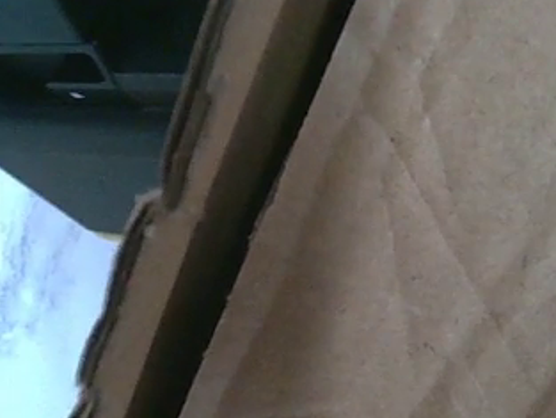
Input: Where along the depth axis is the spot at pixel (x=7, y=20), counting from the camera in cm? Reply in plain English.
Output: The depth is 11.4 centimeters.
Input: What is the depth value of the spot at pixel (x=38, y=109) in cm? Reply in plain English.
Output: That's 13.3 centimeters.
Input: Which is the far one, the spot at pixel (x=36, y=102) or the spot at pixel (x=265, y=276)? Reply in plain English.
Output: The spot at pixel (x=36, y=102).
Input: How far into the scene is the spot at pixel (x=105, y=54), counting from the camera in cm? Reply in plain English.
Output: The depth is 11.7 centimeters.
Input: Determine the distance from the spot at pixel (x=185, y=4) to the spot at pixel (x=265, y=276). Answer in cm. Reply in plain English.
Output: Just about 5.6 centimeters.
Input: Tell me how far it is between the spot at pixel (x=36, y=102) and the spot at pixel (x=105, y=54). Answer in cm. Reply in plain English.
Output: 2.5 centimeters
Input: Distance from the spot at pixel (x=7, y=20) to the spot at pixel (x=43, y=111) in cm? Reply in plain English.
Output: Best guess: 2.2 centimeters.
